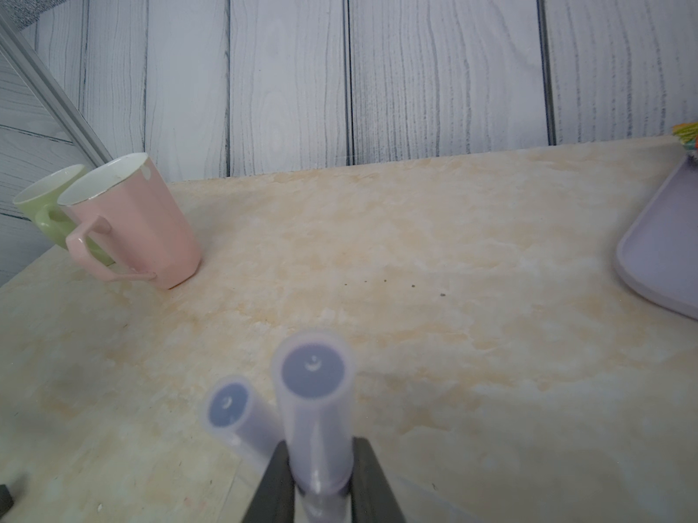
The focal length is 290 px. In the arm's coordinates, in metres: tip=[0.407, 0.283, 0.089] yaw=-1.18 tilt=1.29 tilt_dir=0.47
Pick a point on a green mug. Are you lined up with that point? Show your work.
Green mug: at (34, 200)
Where the gripper would land, going straight down: (362, 504)
Error right in the picture ≈ -0.300 m
Error up in the picture ≈ 0.235 m
Picture right, in the arm's axes = (cos(yaw), sin(yaw)) = (cos(-1.18), sin(-1.18)) = (0.381, -0.925)
Picture up, in the arm's axes = (-sin(yaw), cos(yaw)) = (0.925, 0.381)
Move = error right × picture right + error up × picture up = -0.300 × (0.381, -0.925) + 0.235 × (0.925, 0.381) = (0.103, 0.367) m
Target = tip + move = (0.407, 0.283) + (0.103, 0.367) = (0.510, 0.650) m
Length of the move = √(0.103² + 0.367²) = 0.381 m
Lined up (within 0.02 m)? 0.381 ≥ 0.02, so no
